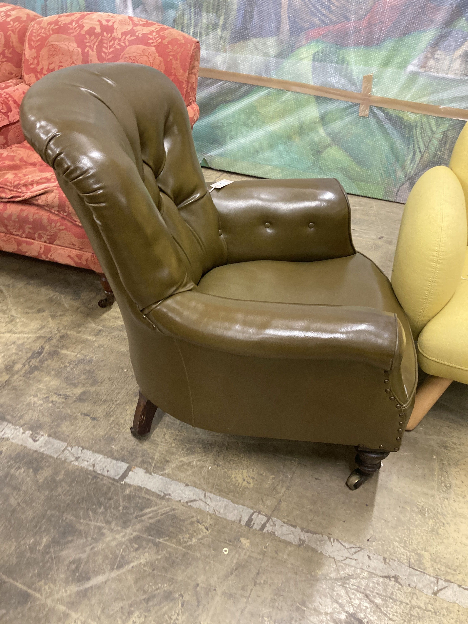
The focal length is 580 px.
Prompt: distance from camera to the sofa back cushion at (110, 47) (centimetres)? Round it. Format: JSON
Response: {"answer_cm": 217}

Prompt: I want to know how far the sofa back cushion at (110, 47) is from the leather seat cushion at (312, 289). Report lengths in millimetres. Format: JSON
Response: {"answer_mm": 1316}

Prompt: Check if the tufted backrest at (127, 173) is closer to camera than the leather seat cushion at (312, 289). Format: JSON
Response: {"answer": true}

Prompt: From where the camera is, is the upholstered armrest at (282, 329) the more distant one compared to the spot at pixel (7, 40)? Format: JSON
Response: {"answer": false}

